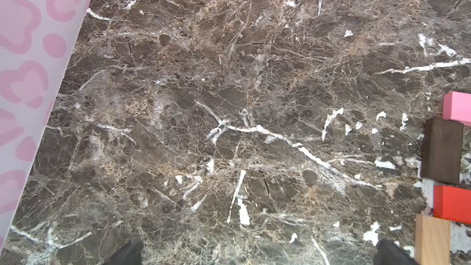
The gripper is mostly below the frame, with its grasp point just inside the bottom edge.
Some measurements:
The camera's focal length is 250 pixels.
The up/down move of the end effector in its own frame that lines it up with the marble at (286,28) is 39 mm up.
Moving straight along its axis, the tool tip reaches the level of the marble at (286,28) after 266 mm.
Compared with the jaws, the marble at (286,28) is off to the right.
